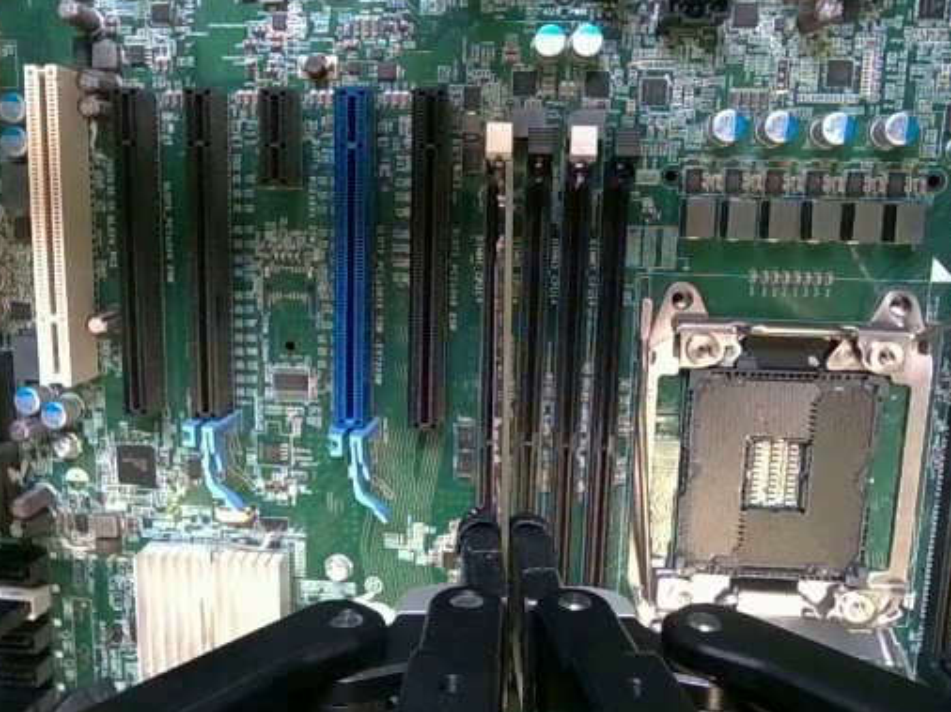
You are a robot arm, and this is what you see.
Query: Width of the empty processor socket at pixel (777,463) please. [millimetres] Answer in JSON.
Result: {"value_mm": 49}
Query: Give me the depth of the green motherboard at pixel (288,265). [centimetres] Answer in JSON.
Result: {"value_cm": 20.7}
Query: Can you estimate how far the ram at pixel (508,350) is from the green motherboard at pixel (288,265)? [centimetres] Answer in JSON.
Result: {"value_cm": 6.5}
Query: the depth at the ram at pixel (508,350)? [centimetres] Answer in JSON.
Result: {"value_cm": 19.7}
